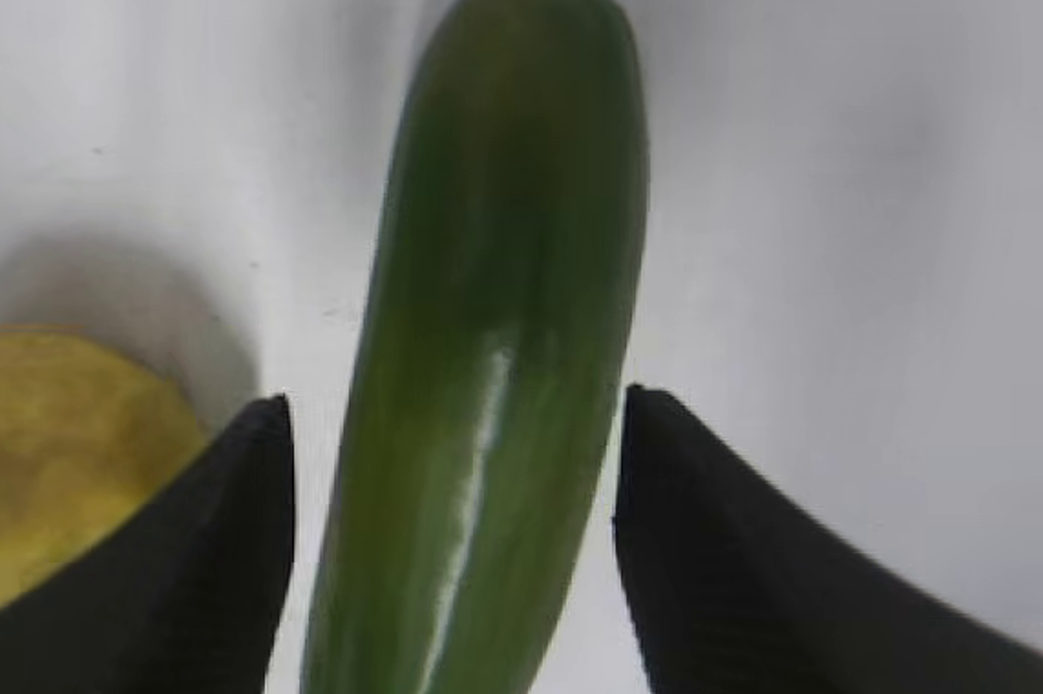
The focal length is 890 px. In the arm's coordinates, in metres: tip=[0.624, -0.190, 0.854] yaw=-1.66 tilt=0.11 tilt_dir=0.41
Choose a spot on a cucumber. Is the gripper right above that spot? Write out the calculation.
Cucumber: at (505, 227)
Where the gripper would land: (458, 384)
Gap right in the picture ~ 0.008 m
Gap up in the picture ~ 0.024 m
Picture right, in the arm's axes = (cos(yaw), sin(yaw)) = (cos(-1.66), sin(-1.66)) = (-0.089, -0.996)
Picture up, in the arm's axes = (-sin(yaw), cos(yaw)) = (0.996, -0.089)
Move = gap right * picture right + gap up * picture up = 0.008 * (-0.089, -0.996) + 0.024 * (0.996, -0.089) = (0.023, -0.010) m
New position = tip + move = (0.624, -0.190) + (0.023, -0.010) = (0.647, -0.200) m
Distance to move = sqrt(0.023**2 + (-0.010)**2) = 0.025 m
Lined up (within 0.02 m)? 0.025 >= 0.02, so no
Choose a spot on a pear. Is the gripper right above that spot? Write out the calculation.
Pear: at (2, 466)
Where the gripper would land: (458, 384)
Gap right in the picture ~ -0.068 m
Gap up in the picture ~ -0.010 m
Picture right, in the arm's axes = (cos(yaw), sin(yaw)) = (cos(-1.66), sin(-1.66)) = (-0.089, -0.996)
Picture up, in the arm's axes = (-sin(yaw), cos(yaw)) = (0.996, -0.089)
Move = gap right * picture right + gap up * picture up = -0.068 * (-0.089, -0.996) + (-0.010) * (0.996, -0.089) = (-0.004, 0.069) m
New position = tip + move = (0.624, -0.190) + (-0.004, 0.069) = (0.620, -0.121) m
Distance to move = sqrt((-0.004)**2 + 0.069**2) = 0.069 m
Lined up (within 0.02 m)? 0.069 >= 0.02, so no
